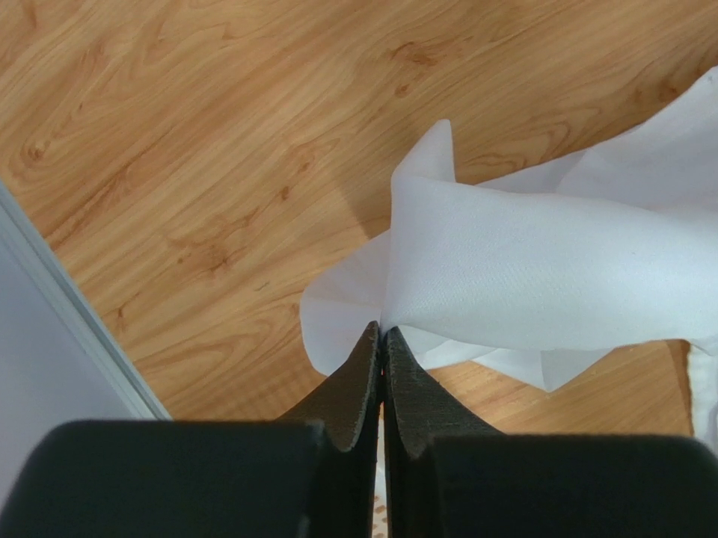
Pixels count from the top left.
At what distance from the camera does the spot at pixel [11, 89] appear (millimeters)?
337 mm

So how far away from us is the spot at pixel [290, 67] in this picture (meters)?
0.294 m

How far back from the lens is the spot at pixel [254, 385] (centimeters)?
35.6 cm

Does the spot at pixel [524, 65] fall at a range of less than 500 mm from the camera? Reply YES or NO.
YES

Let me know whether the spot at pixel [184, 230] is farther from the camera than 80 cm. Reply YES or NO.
NO

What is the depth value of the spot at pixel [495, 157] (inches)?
11.1 in

